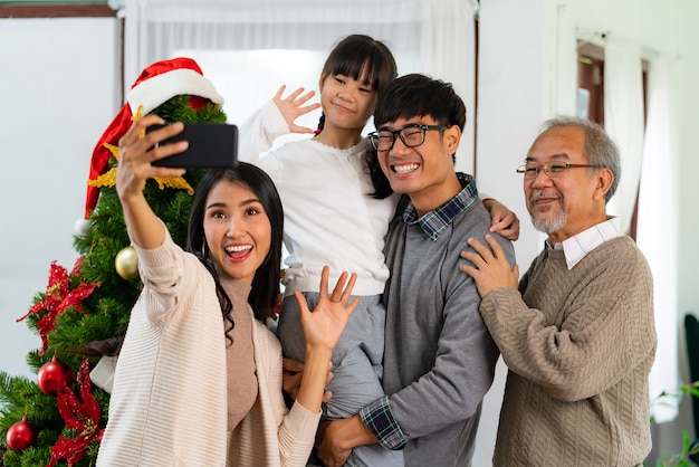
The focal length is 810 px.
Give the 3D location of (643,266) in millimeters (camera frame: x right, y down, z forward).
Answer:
(646, 72, 1781)

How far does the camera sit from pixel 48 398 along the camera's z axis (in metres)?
2.04

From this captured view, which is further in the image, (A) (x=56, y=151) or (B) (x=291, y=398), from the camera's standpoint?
(A) (x=56, y=151)

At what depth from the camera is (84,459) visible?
6.39 feet

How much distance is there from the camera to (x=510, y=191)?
386 cm

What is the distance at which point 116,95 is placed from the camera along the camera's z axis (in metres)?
4.22

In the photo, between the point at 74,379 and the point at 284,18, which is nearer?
the point at 74,379

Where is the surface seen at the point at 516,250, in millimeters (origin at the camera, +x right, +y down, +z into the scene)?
(781, 81, 3795)

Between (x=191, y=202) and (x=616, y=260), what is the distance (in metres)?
0.98

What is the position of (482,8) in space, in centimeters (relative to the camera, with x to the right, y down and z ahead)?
(65, -109, 394)

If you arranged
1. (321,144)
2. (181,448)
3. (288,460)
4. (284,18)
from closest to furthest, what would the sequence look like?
(181,448), (288,460), (321,144), (284,18)

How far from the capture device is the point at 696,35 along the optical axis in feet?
15.7

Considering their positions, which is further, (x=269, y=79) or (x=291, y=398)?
(x=269, y=79)

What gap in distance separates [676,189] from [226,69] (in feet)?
8.46

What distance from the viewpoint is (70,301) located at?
1.94 metres

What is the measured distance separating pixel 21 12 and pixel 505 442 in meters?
3.55

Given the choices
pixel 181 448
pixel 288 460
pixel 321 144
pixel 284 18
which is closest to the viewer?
pixel 181 448

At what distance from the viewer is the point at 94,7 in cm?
422

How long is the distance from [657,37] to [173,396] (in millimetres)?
4018

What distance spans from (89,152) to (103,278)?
2.48 meters

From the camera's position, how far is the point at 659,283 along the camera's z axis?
14.7ft

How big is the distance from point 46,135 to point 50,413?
2548mm

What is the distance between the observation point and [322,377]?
173cm
